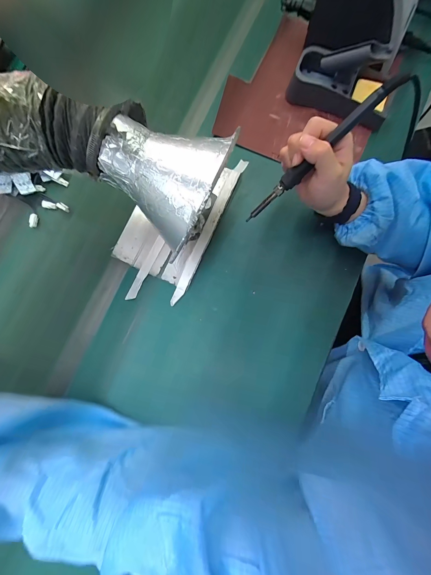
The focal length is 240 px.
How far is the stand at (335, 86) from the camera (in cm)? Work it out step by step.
Opposite edges: (305, 47), (377, 130)
Physical span across the view ~ 17.2 cm
Apparent span = sqrt((377 - 305)**2 + (130 - 47)**2) = 110 px
Distance = focal length * physical span / apparent span = 240 * 17.2 / 110 = 37.5 cm
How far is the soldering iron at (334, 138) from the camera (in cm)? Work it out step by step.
Opposite edges: (246, 222), (409, 74)
Physical span across the view ~ 25.6 cm
Apparent span = sqrt((409 - 246)**2 + (222 - 74)**2) = 220 px
Distance = focal length * physical span / apparent span = 240 * 25.6 / 220 = 27.9 cm
